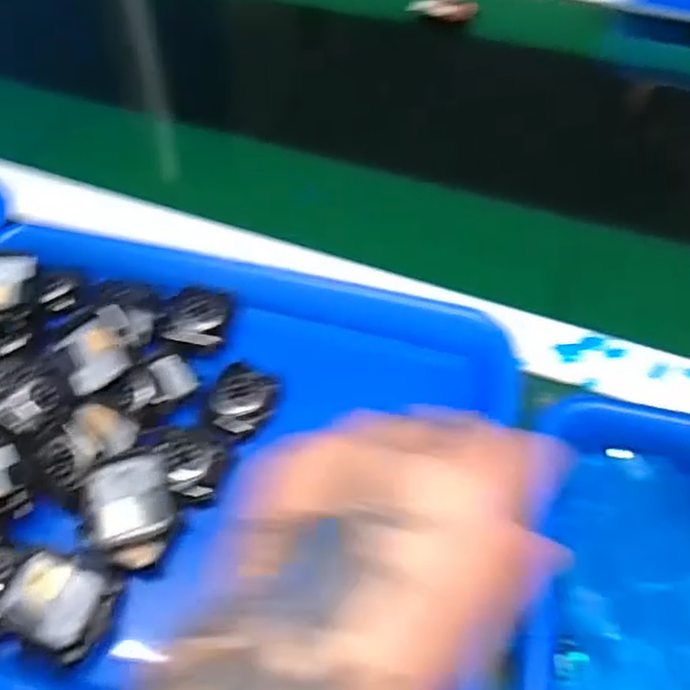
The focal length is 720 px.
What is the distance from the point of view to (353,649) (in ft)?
0.69

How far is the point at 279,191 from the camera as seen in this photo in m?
0.57

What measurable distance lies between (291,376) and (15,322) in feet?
0.53

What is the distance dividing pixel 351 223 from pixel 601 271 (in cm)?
18.9

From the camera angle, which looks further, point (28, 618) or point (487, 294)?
point (487, 294)

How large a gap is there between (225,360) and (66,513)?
11.6 cm

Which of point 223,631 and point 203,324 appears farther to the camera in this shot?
point 203,324

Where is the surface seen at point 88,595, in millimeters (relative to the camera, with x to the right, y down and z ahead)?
(-118, 114, 337)

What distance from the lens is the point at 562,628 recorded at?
0.34 meters

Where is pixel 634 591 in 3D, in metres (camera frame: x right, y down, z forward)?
(0.133, 0.112, 0.356)

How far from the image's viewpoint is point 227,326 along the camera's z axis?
42.2 cm

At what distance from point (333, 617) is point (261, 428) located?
19.0cm

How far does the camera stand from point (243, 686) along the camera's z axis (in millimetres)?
206

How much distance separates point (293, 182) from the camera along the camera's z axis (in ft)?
1.87

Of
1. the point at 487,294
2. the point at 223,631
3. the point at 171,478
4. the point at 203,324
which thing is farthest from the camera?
the point at 487,294

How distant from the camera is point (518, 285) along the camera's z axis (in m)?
0.52

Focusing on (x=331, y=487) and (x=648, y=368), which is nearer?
(x=331, y=487)

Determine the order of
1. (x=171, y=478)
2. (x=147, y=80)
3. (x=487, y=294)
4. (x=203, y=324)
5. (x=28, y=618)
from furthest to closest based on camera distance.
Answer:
(x=147, y=80)
(x=487, y=294)
(x=203, y=324)
(x=171, y=478)
(x=28, y=618)

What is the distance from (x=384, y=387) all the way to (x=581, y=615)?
0.480 ft

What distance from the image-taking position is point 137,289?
1.415 feet

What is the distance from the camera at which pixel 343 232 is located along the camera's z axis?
1.876 ft

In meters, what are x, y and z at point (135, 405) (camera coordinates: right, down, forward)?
(-0.111, 0.032, 0.384)

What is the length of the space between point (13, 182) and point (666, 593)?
45.9 cm
